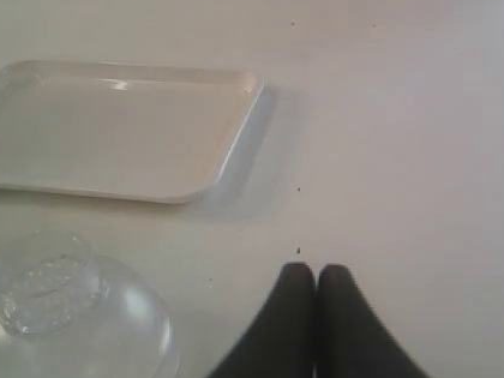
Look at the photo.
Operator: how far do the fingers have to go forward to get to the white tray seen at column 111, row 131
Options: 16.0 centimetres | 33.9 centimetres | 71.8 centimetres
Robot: 33.9 centimetres
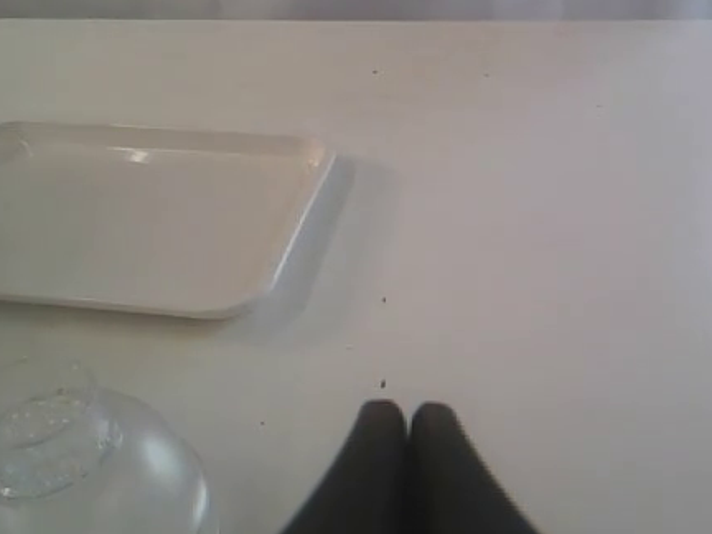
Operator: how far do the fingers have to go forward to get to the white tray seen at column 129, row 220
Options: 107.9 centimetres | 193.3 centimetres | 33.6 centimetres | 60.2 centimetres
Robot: 33.6 centimetres
